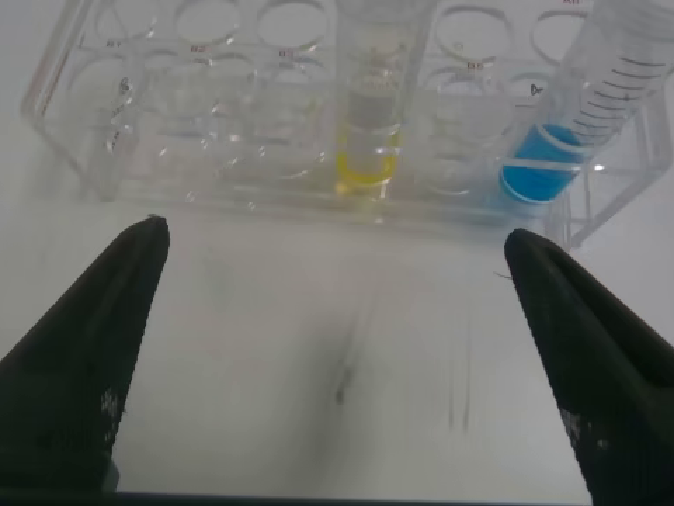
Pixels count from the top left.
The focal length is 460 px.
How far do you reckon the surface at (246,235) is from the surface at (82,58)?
Approximately 17.0 cm.

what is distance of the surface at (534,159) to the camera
19.0 cm or so.

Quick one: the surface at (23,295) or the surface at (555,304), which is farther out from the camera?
The surface at (23,295) is further away.

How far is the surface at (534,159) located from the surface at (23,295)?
It's about 24.6 cm.

